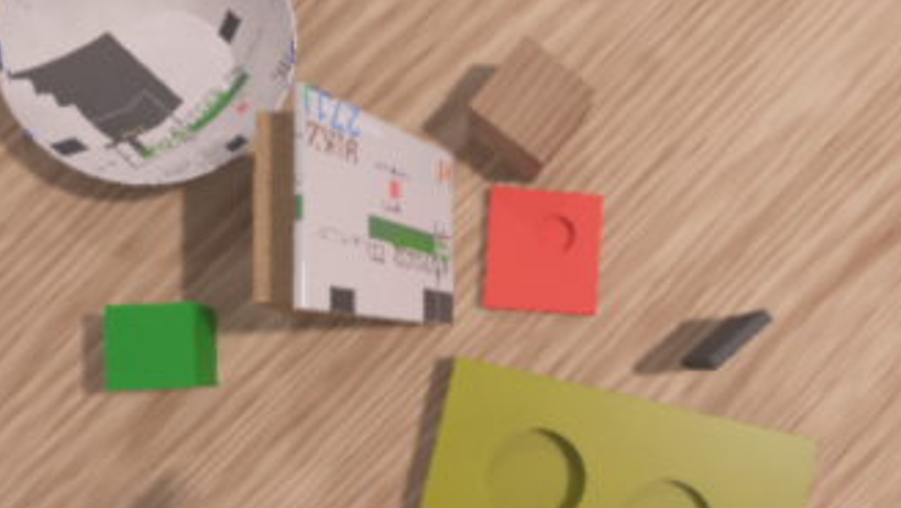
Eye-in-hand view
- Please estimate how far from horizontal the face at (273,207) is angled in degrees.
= 0
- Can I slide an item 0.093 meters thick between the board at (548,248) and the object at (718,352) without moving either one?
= No.
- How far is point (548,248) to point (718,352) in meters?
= 0.107
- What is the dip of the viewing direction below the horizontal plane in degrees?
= 82
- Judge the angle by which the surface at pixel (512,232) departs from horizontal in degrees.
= 0
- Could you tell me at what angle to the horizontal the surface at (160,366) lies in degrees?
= 0
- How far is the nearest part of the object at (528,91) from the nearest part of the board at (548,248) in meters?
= 0.005
